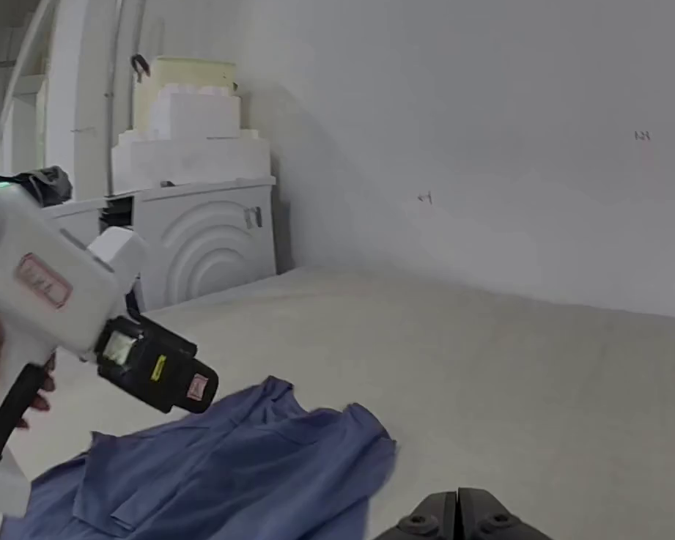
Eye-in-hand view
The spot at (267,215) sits one hundred fifty-seven centimetres from the camera.
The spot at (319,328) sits eighty-nine centimetres from the camera.
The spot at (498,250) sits one hundred fourteen centimetres from the camera.
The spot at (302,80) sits one hundred fifty-five centimetres from the camera.
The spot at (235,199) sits one hundred forty-five centimetres from the camera.
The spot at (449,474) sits forty centimetres from the camera.
